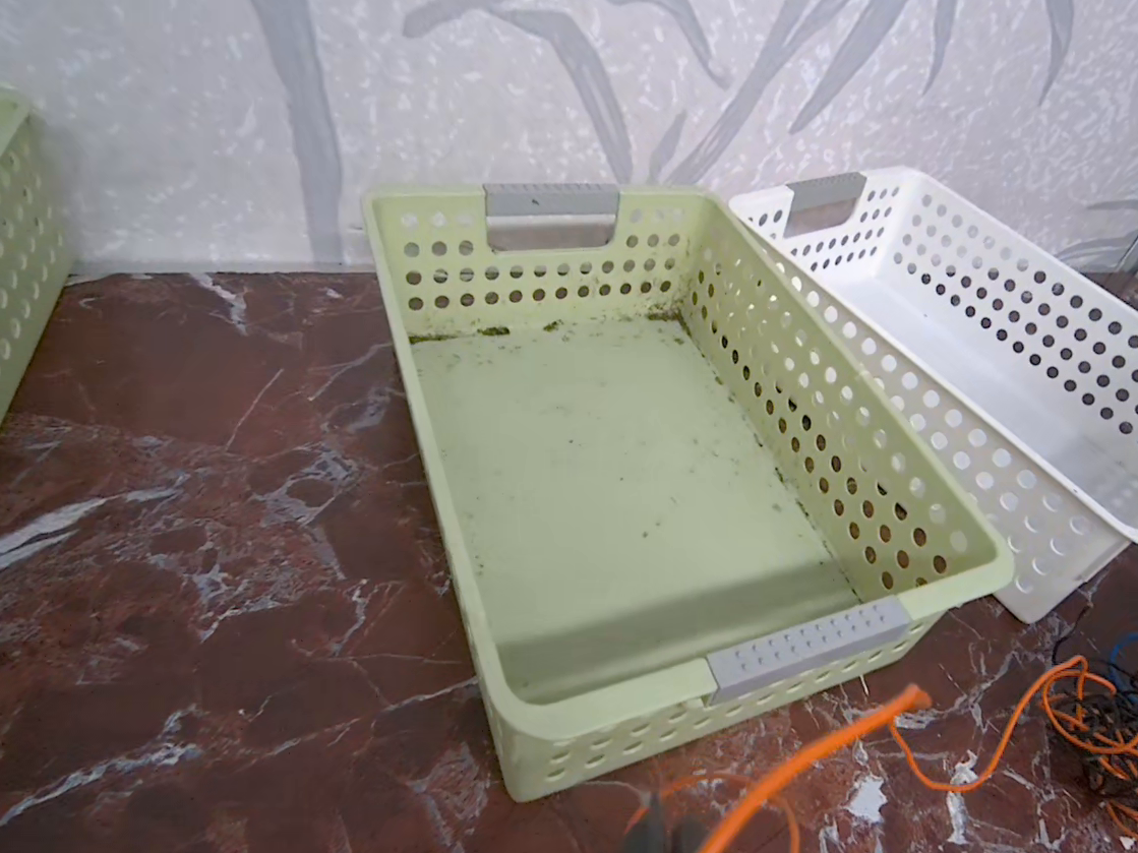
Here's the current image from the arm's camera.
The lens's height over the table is 10.6 in.
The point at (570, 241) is 2.2 in above the table.
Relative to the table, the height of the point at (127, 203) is 0.7 in.
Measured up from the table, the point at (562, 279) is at 1.2 in.
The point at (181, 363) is 0.0 in above the table.
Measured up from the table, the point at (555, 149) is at 2.4 in.
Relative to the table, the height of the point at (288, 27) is 4.6 in.
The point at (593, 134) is 2.9 in above the table.
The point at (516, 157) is 2.2 in above the table.
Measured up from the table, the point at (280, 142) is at 2.2 in.
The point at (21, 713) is 0.0 in above the table.
